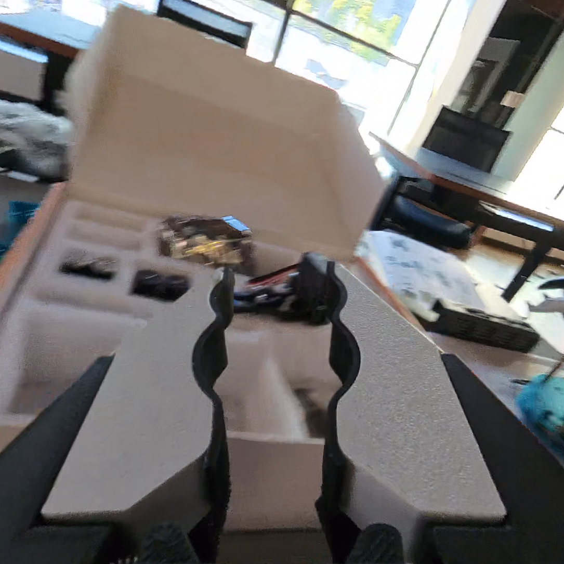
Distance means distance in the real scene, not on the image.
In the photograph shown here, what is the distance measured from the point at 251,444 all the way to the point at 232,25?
86.02 inches

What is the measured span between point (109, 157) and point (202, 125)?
17.1 cm

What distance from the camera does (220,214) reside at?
46.4cm

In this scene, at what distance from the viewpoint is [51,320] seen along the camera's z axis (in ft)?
0.87

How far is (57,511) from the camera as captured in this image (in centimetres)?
6.2

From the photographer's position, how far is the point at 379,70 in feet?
11.85

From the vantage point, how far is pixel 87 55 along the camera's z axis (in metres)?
0.43

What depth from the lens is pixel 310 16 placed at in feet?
10.86

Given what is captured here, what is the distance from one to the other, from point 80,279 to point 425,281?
1.943ft

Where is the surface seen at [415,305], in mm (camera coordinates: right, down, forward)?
(208, 40, 652)

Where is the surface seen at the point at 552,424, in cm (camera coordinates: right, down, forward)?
(29.2, 15.5, 44.1)

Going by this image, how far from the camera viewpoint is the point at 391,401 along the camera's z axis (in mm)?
80

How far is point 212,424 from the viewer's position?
0.249ft

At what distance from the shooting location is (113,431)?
0.07 m

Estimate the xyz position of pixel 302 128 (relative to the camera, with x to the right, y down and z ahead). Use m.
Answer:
(0.034, -0.247, 0.702)
